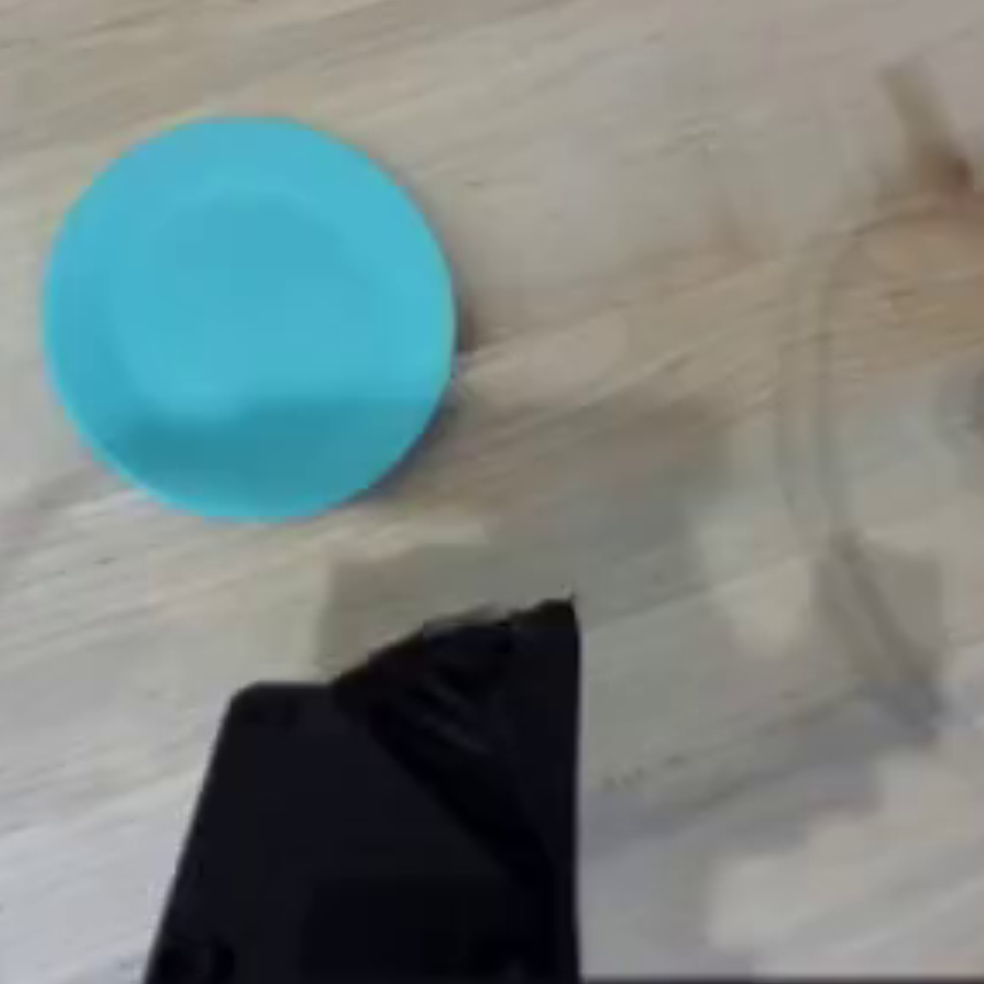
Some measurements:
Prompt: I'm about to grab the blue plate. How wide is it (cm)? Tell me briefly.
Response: 11.4 centimeters, roughly.

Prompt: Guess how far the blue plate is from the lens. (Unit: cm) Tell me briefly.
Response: 36.2 centimeters or so.

